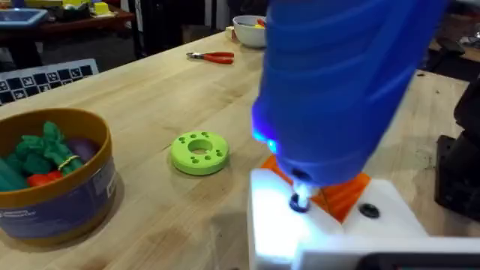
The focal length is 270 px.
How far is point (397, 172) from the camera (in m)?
0.435
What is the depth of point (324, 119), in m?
0.093
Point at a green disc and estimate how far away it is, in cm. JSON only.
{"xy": [199, 147], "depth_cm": 43.3}
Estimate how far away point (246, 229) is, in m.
0.329
